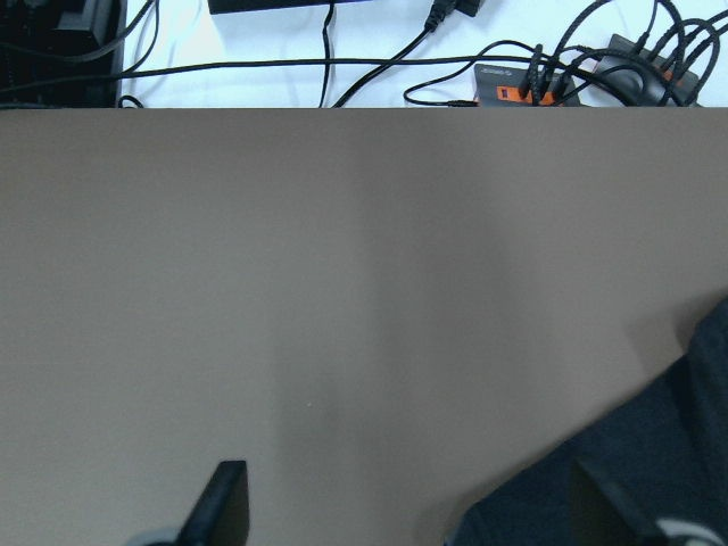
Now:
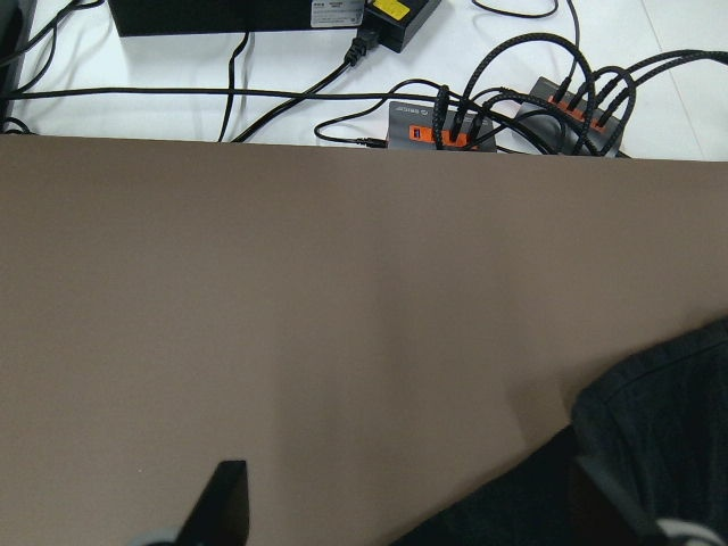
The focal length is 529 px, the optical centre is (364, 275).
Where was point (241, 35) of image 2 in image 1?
[326, 7]
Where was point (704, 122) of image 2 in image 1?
out of view
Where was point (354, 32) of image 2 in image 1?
out of view
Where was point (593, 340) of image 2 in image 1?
out of view
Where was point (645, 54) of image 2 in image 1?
out of view
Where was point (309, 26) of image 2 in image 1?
out of view
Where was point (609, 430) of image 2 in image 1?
out of view
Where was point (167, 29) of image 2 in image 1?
[254, 4]
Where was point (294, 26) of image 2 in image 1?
out of view
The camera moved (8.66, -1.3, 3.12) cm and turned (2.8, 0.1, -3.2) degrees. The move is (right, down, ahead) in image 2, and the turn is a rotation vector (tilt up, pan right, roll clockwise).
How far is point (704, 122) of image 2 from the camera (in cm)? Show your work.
Same point in image 1: out of view, so can't triangulate
Depth: about 52.0 cm
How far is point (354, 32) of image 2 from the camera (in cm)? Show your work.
Same point in image 1: out of view, so can't triangulate
Depth: about 50.8 cm
